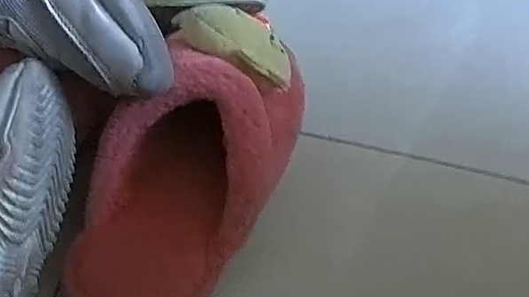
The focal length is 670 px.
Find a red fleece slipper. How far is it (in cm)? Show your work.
Position in the image: (191, 183)
Edges: (93, 163), (261, 211)
Span in the image = sqrt((261 - 93)^2 + (211 - 163)^2) = 175 px
Physical span ≈ 8.7 cm
Depth = focal length * physical span / span in the image = 670 * 8.7 / 175 = 33.3 cm
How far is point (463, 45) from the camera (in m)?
0.479
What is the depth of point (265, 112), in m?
0.340
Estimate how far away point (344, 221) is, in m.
0.378
